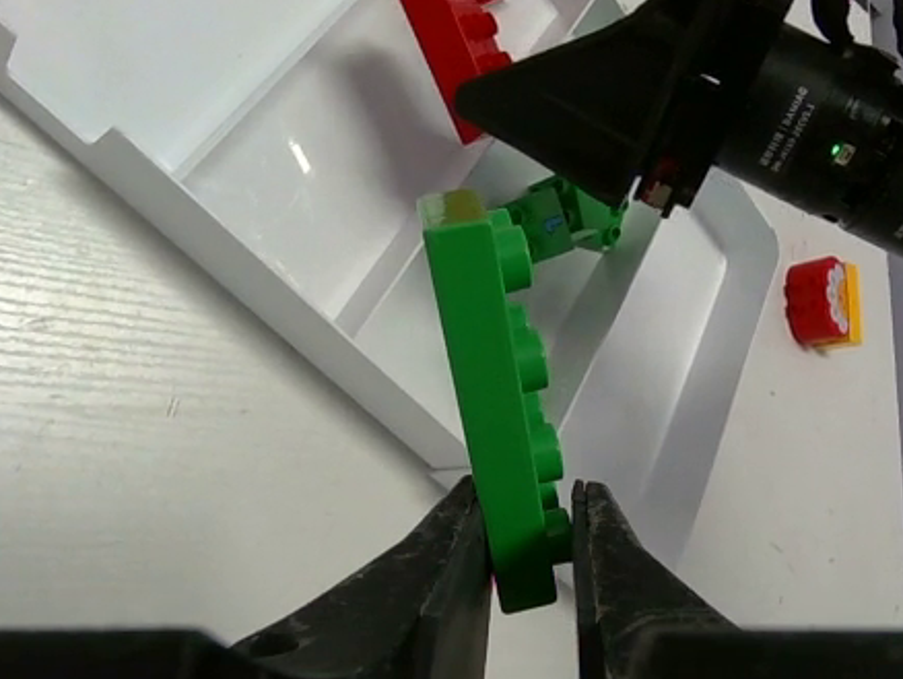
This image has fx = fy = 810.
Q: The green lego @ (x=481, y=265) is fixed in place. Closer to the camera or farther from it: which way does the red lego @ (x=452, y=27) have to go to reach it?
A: closer
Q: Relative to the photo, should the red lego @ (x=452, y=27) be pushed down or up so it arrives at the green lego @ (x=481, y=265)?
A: down
